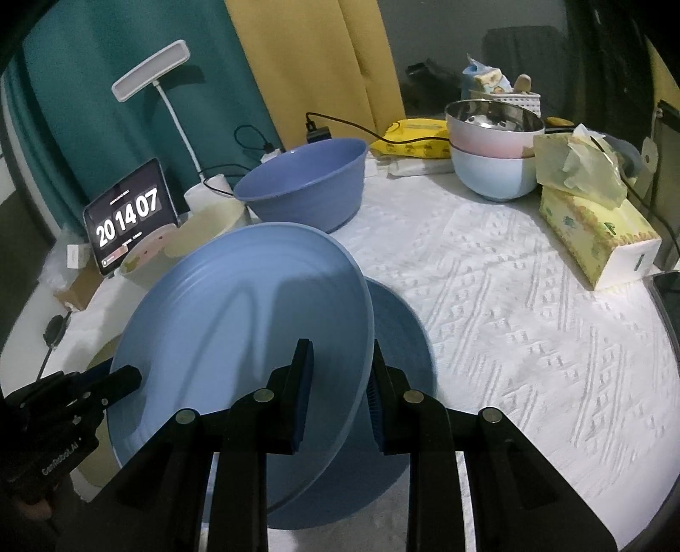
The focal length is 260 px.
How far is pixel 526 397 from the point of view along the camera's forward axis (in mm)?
115

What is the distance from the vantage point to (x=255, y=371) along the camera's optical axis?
146 millimetres

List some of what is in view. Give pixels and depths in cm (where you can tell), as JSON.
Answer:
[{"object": "dark blue bowl", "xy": [306, 182]}, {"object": "light blue plate", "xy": [238, 306], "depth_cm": 17.6}, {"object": "desk lamp", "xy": [151, 70]}, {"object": "tissue box", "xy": [595, 229]}]

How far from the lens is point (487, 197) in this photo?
0.838 ft

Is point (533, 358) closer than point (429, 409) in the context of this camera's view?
No

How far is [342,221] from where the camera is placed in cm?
28.8

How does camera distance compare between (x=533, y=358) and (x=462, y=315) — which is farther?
(x=462, y=315)

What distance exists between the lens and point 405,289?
0.21 metres

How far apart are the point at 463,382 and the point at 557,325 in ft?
0.28

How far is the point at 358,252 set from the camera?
10.38 inches

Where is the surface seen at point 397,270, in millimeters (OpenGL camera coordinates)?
(54, 6, -228)

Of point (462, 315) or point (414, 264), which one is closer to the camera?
point (462, 315)

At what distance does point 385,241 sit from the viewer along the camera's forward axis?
10.37 inches

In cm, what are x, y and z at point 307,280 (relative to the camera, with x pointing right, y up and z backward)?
(-1.8, -0.2, -16.3)

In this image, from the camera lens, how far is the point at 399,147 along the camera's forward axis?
0.35 metres

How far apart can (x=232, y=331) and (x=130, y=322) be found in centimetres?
9.1

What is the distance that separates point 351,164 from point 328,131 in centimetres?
17.4

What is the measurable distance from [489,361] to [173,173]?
23.76 inches
